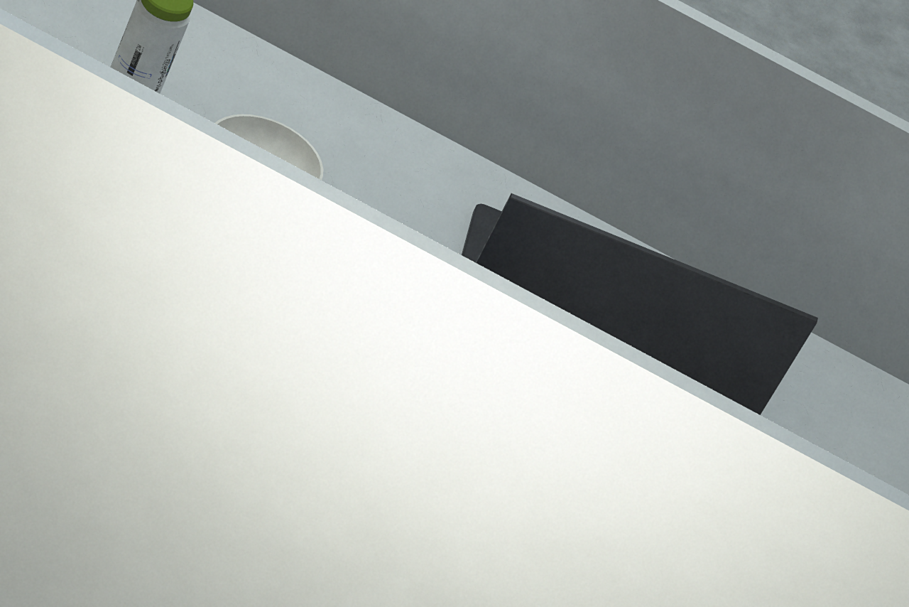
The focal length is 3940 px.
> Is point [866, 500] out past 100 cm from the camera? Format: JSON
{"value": true}
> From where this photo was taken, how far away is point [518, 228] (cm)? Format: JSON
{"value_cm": 409}
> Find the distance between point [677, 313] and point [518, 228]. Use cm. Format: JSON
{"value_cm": 19}
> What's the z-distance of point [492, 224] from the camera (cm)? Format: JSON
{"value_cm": 437}
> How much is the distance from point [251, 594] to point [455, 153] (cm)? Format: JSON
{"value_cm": 92}
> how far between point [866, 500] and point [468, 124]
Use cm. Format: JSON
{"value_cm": 130}
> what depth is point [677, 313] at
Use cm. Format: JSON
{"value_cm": 413}
